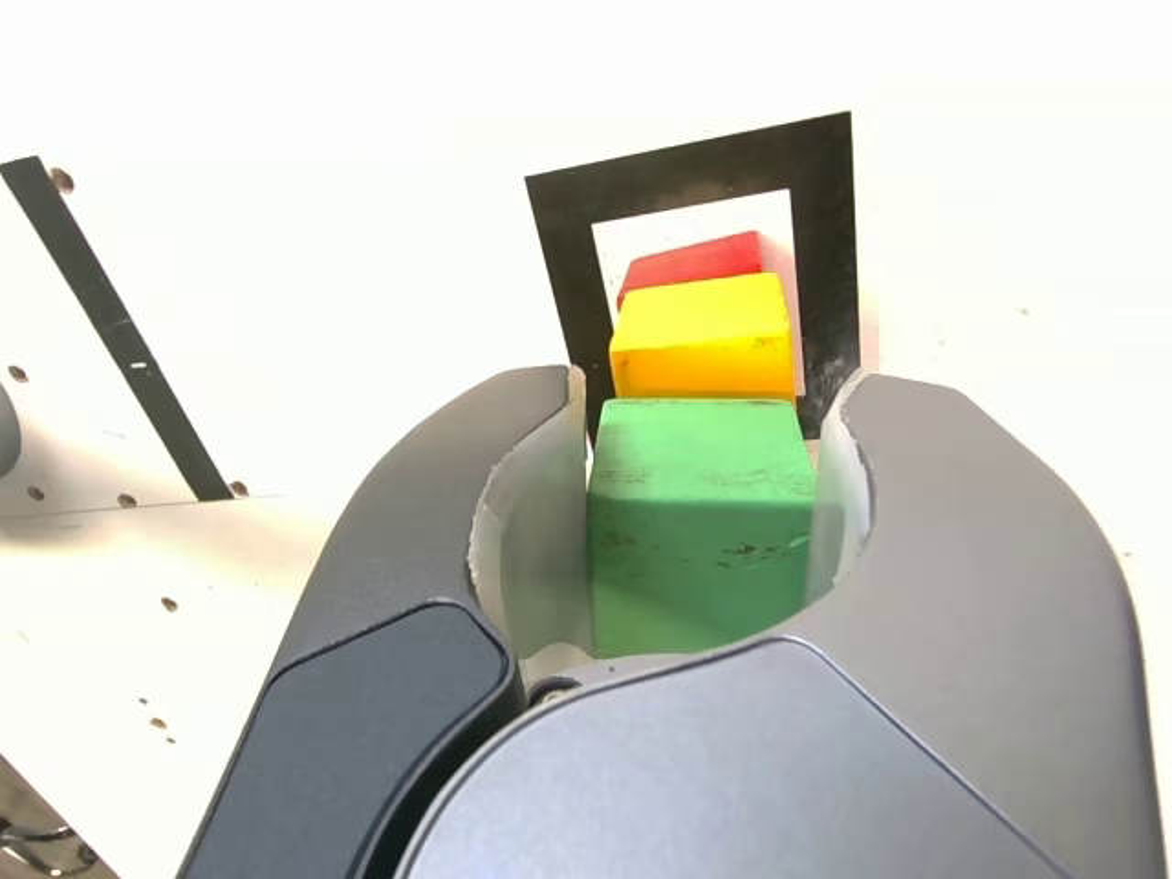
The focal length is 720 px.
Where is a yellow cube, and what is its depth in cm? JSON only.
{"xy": [702, 337], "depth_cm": 15.8}
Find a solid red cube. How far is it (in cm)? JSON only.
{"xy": [738, 255], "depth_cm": 20.9}
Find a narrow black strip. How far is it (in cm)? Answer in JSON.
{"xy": [185, 440], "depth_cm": 30.9}
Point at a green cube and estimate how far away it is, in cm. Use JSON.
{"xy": [702, 484], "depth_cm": 12.3}
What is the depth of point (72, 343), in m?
0.292
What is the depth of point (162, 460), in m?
0.317
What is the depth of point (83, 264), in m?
0.270
